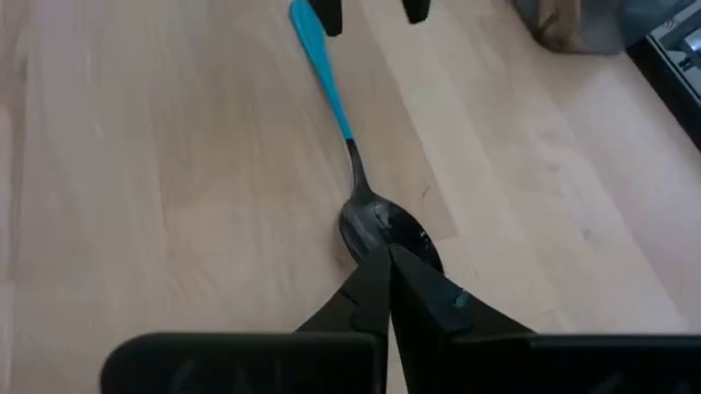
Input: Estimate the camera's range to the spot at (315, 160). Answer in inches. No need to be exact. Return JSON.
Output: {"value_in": 7}
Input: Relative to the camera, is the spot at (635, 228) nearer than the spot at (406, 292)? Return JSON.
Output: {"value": false}
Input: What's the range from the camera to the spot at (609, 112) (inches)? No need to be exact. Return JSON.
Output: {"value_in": 12}
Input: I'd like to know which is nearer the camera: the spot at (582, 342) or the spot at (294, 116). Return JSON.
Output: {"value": "spot at (582, 342)"}
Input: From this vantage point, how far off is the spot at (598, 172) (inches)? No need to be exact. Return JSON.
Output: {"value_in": 10}
